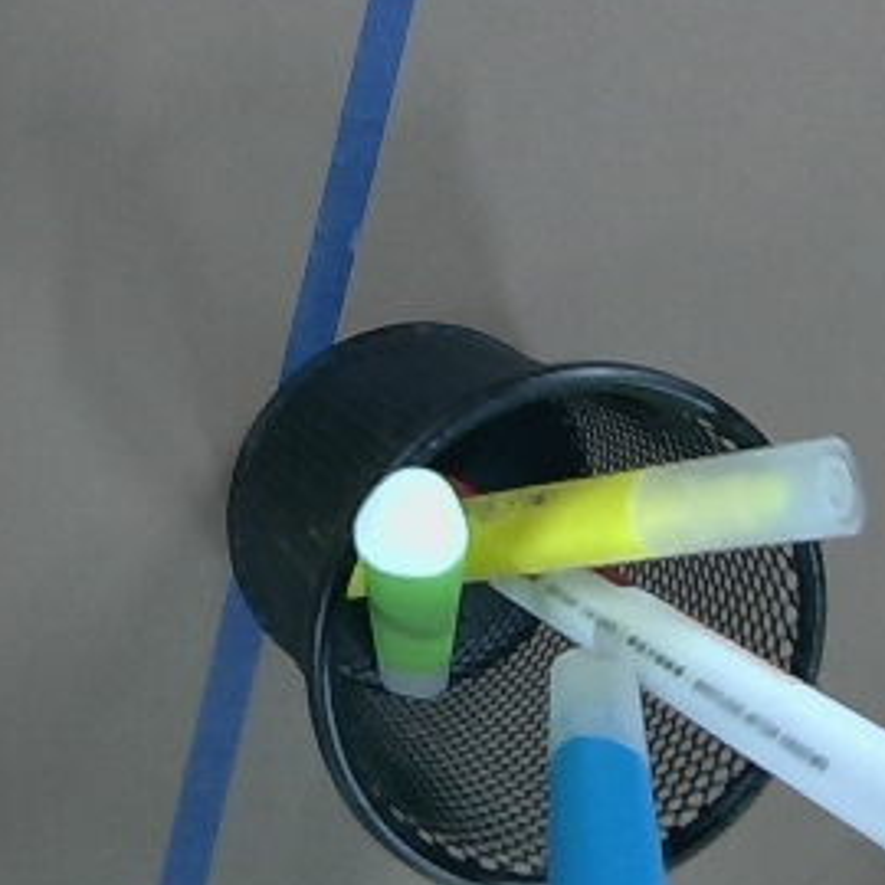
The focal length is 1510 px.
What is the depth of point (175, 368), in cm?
31.5
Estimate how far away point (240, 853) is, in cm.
32.8
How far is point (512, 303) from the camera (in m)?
0.338
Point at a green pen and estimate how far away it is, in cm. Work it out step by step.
Position in the image: (411, 519)
Edge pixels: (368, 583), (463, 583)
Apparent size = 463 − 368 = 95 px
True size ≈ 1.4 cm
Distance from the camera = focal length × true size ÷ apparent size = 1510 × 1.4 ÷ 95 = 22.3 cm
